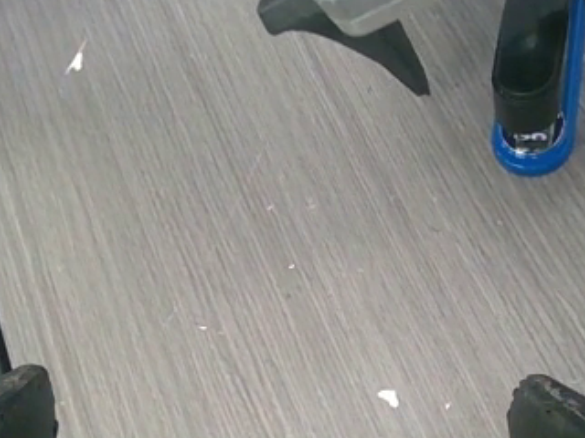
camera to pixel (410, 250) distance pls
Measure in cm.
37.9
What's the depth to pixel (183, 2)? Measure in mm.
473
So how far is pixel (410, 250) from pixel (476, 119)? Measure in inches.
2.8
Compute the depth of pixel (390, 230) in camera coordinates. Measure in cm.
38.6
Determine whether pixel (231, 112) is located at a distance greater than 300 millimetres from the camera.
yes
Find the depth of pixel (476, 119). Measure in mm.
388
